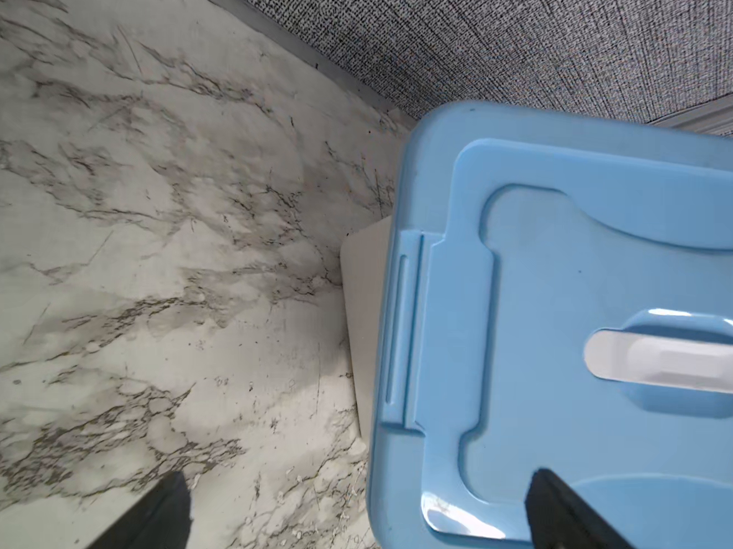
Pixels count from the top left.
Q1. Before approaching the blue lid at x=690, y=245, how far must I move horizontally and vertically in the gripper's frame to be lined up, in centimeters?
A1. The gripper should go 14.7 centimeters right and 2.8 centimeters up.

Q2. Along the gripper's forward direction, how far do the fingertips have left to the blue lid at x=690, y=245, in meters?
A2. Around 0.088 meters to go.

